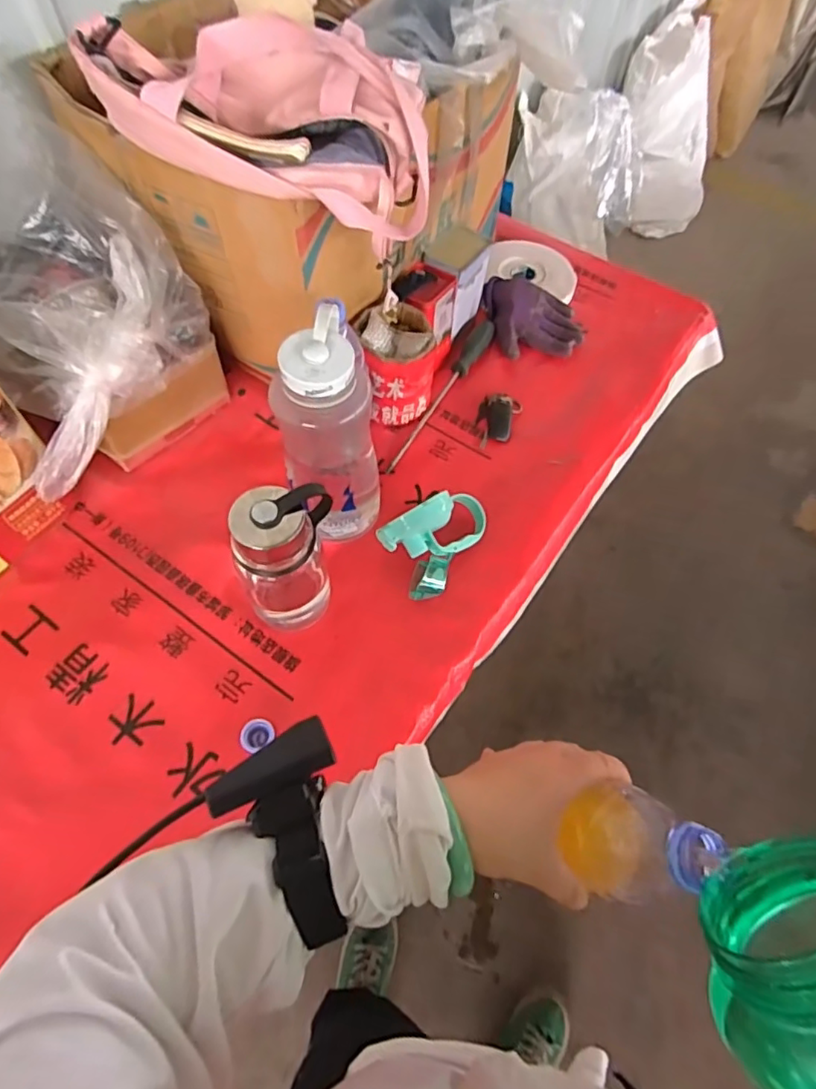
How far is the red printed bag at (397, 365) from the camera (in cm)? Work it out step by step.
Opposite edges: (380, 303), (400, 427)
Physical size ≈ 16.0 cm
Size in pixels = √((400 - 380)² + (427 - 303)²) = 126 px
Focal length ≈ 580 px
Distance from the camera = focal length · physical size / size in pixels = 580 · 16.0 / 126 = 73.7 cm
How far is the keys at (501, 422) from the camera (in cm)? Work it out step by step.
Opposite edges: (498, 393), (498, 443)
Physical size ≈ 6.7 cm
Size in pixels = 443 - 393 = 50 px
Distance from the camera = focal length · physical size / size in pixels = 580 · 6.7 / 50 = 77.7 cm
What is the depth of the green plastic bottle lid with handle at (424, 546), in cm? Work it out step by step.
Opposite edges: (389, 552), (475, 498)
Physical size ≈ 11.4 cm
Size in pixels = √((475 - 389)² + (552 - 498)²) = 102 px
Distance from the camera = focal length · physical size / size in pixels = 580 · 11.4 / 102 = 64.8 cm
